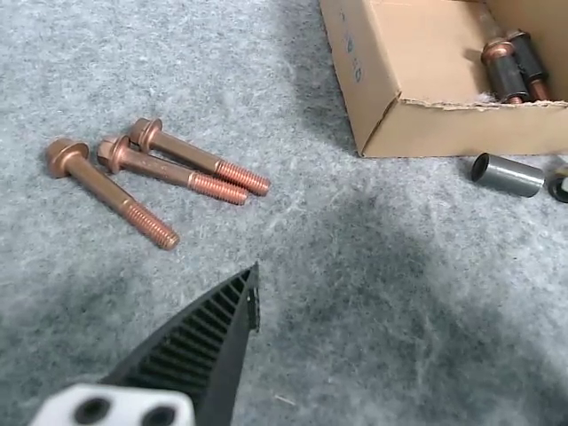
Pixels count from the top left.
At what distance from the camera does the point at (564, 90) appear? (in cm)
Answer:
26.4
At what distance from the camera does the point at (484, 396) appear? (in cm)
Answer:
18.1
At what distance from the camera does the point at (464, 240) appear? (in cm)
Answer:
21.8
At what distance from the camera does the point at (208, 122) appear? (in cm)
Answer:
23.0
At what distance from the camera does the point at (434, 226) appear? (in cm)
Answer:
22.0
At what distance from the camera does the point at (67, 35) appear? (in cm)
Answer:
24.5
